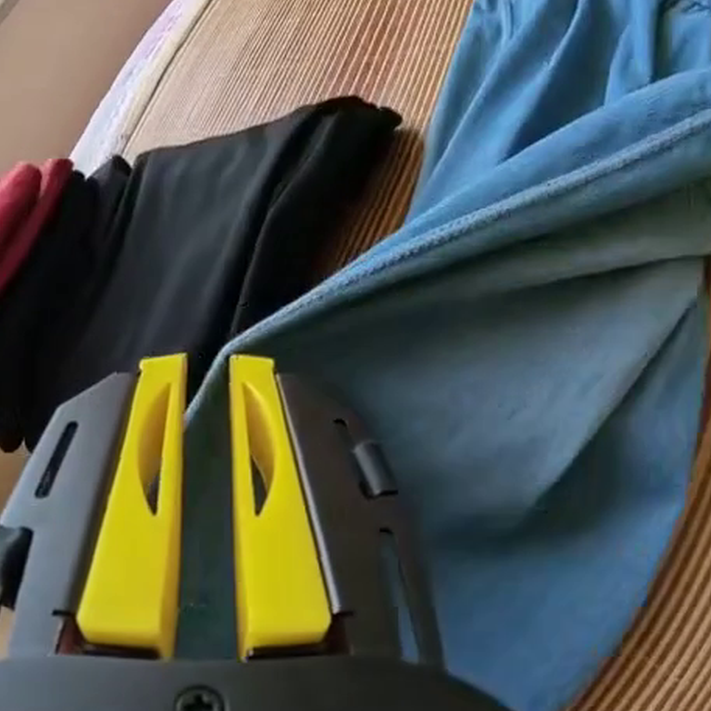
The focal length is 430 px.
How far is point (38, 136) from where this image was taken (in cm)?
87.7

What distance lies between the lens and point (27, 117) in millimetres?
834

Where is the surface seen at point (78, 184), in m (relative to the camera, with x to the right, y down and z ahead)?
(-0.298, -0.204, 0.397)

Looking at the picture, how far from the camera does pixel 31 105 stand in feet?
2.728

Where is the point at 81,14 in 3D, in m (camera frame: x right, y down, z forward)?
(-0.671, -1.009, 0.843)

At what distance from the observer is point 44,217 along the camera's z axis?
36.2 cm

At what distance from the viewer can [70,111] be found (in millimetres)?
923

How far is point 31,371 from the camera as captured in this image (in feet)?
1.103

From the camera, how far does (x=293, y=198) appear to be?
27.1 cm

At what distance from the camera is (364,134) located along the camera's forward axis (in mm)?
290

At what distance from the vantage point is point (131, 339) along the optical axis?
31.1 centimetres
